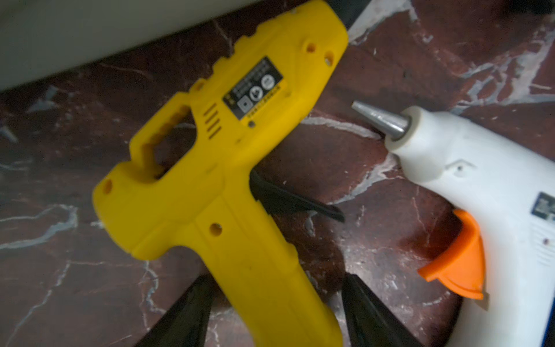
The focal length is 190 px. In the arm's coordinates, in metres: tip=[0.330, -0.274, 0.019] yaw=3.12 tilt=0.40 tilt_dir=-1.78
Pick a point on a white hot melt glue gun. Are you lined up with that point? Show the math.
White hot melt glue gun: pixel (492, 177)
Where the gripper would land: (277, 282)
Gap right in the picture ≈ 0.083 m
Gap up in the picture ≈ 0.049 m
Picture right, in the arm's axes = (cos(yaw), sin(yaw)) = (cos(3.12), sin(3.12)) = (-1.000, 0.022)
Picture up, in the arm's axes = (-sin(yaw), cos(yaw)) = (-0.022, -1.000)
Move = gap right · picture right + gap up · picture up = 0.083 · (-1.000, 0.022) + 0.049 · (-0.022, -1.000) = (-0.084, -0.047) m
New position = tip + move = (0.330, -0.274) + (-0.084, -0.047) = (0.246, -0.321) m
Distance to move = √((-0.084)² + (-0.047)²) = 0.096 m
Lined up (within 0.02 m)? 0.096 ≥ 0.02, so no
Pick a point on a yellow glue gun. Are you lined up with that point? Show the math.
Yellow glue gun: pixel (195, 207)
Where the gripper would land: (277, 282)
Gap right in the picture ≈ -0.031 m
Gap up in the picture ≈ 0.040 m
Picture right, in the arm's axes = (cos(yaw), sin(yaw)) = (cos(3.12), sin(3.12)) = (-1.000, 0.022)
Picture up, in the arm's axes = (-sin(yaw), cos(yaw)) = (-0.022, -1.000)
Move = gap right · picture right + gap up · picture up = -0.031 · (-1.000, 0.022) + 0.040 · (-0.022, -1.000) = (0.030, -0.041) m
New position = tip + move = (0.330, -0.274) + (0.030, -0.041) = (0.360, -0.315) m
Distance to move = √(0.030² + (-0.041)²) = 0.051 m
Lined up (within 0.02 m)? 0.051 ≥ 0.02, so no
